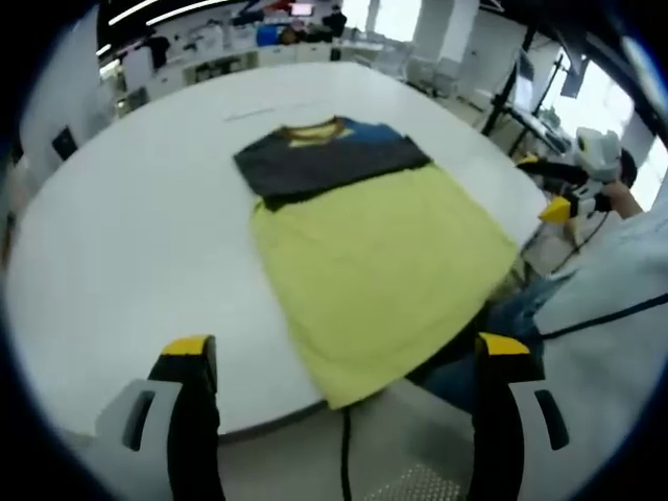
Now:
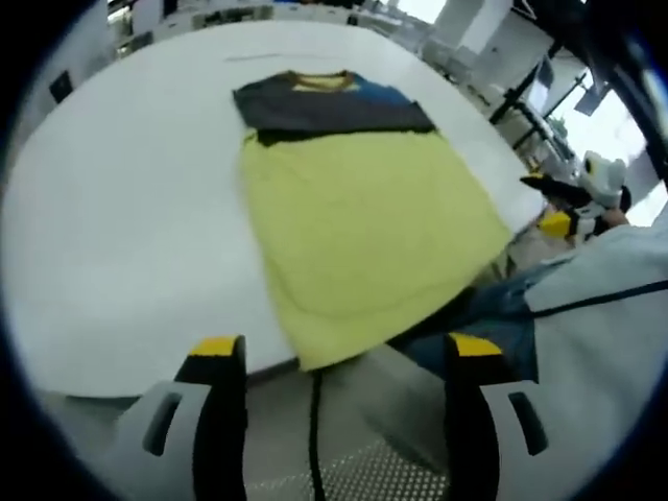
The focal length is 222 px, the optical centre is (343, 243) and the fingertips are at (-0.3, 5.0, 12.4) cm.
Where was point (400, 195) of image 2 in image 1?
[404, 238]
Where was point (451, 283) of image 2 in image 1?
[463, 309]
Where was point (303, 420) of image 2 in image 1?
[335, 455]
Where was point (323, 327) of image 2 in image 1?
[346, 370]
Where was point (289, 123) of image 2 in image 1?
[292, 184]
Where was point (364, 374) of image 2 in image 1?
[389, 409]
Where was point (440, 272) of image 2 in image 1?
[451, 302]
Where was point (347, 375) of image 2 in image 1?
[372, 412]
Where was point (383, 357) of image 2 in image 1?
[404, 392]
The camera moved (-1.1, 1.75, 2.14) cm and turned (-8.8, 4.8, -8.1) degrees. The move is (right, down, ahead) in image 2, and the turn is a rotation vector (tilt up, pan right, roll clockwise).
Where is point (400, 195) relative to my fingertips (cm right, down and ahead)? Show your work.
Same point in image 1: (404, 238)
Lens distortion: too large to triangulate
Depth: about 25.5 cm
Right of the camera: about 6.7 cm
Down from the camera: about -5.7 cm
Offset = (right, down, depth) - fingertips = (6.7, -5.7, 25.5) - (-0.3, 5.0, 12.4) = (7.0, -10.7, 13.1) cm
If I closed now, would that point be between the fingertips? no
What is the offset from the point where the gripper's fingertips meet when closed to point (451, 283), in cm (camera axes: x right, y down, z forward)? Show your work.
Same point in image 1: (463, 309)
Lens distortion: too large to triangulate
Depth: about 22.4 cm
Right of the camera: about 12.0 cm
Down from the camera: about 4.4 cm
Offset = (right, down, depth) - fingertips = (12.0, 4.4, 22.4) - (-0.3, 5.0, 12.4) = (12.3, -0.6, 10.0) cm
If I closed now, would that point be between the fingertips? no
